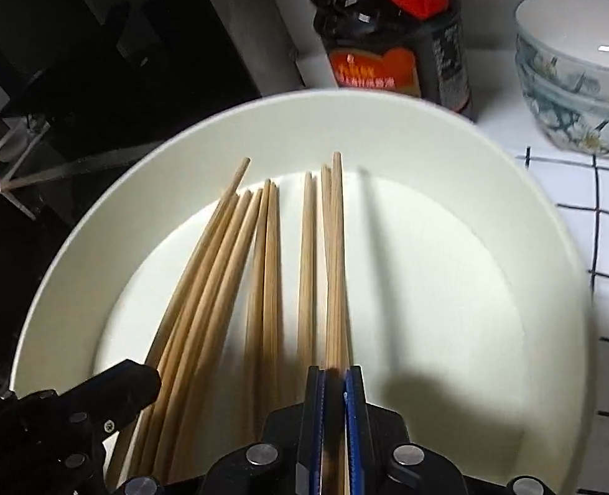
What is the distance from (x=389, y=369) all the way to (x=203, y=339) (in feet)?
0.320

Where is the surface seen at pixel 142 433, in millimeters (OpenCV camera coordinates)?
(-85, 92, 167)

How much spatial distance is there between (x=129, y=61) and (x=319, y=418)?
37.3cm

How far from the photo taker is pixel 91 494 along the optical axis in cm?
8.2

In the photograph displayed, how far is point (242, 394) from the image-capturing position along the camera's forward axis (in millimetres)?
173

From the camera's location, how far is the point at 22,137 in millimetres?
877

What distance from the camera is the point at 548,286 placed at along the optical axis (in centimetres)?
12.0

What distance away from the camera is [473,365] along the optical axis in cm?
14.9

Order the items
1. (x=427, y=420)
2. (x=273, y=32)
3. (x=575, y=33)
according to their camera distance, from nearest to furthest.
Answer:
(x=427, y=420)
(x=575, y=33)
(x=273, y=32)

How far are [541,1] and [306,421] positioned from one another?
0.943 ft

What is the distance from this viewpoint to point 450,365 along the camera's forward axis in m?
0.154

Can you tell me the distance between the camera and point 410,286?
0.183 metres

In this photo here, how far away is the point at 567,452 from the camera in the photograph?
75mm

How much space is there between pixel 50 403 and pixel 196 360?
0.082 metres

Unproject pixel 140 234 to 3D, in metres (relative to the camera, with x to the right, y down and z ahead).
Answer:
(-0.119, -0.012, 0.261)

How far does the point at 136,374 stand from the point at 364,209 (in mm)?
150

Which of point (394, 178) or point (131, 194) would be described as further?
point (131, 194)

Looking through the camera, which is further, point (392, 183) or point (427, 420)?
point (392, 183)

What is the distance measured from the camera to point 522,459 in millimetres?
111

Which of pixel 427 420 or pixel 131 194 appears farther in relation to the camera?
pixel 131 194

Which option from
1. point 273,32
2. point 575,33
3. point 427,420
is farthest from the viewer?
point 273,32

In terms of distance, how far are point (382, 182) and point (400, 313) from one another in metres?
0.086

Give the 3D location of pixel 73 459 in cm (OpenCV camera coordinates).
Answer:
(-7.3, 6.1, 8.8)
